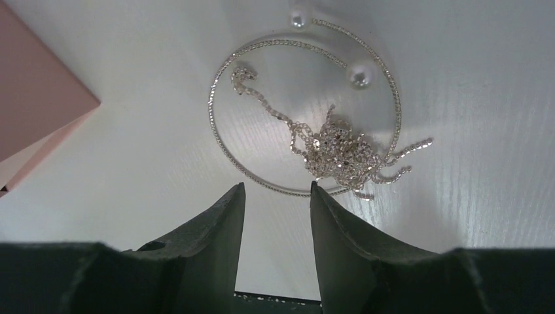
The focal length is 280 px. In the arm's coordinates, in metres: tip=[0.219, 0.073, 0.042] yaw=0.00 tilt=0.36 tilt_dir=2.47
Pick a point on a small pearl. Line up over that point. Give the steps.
Small pearl: at (359, 70)
Spot straight below the gripper: (292, 151)
Gap right in the picture ≈ 0.031 m
Gap up in the picture ≈ 0.055 m
Picture right, in the arm's axes = (cos(yaw), sin(yaw)) = (cos(0.00), sin(0.00)) = (1.000, 0.000)
Picture up, in the arm's axes = (-sin(yaw), cos(yaw)) = (0.000, 1.000)
Move = gap right * picture right + gap up * picture up = 0.031 * (1.000, 0.000) + 0.055 * (0.000, 1.000) = (0.031, 0.055) m
Target = tip + move = (0.219, 0.073) + (0.031, 0.055) = (0.250, 0.128) m
Length of the move = sqrt(0.031^2 + 0.055^2) = 0.063 m
Lined up before moving (within 0.02 m)? 0.063 >= 0.02, so no
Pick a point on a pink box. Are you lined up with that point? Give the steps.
Pink box: at (49, 103)
Spot straight below the gripper: (292, 151)
Gap right in the picture ≈ -0.148 m
Gap up in the picture ≈ 0.026 m
Picture right, in the arm's axes = (cos(yaw), sin(yaw)) = (cos(0.00), sin(0.00)) = (1.000, 0.000)
Picture up, in the arm's axes = (-sin(yaw), cos(yaw)) = (0.000, 1.000)
Move = gap right * picture right + gap up * picture up = -0.148 * (1.000, 0.000) + 0.026 * (0.000, 1.000) = (-0.148, 0.026) m
Target = tip + move = (0.219, 0.073) + (-0.148, 0.026) = (0.071, 0.099) m
Length of the move = sqrt((-0.148)^2 + 0.026^2) = 0.150 m
Lined up (within 0.02 m)? 0.150 >= 0.02, so no
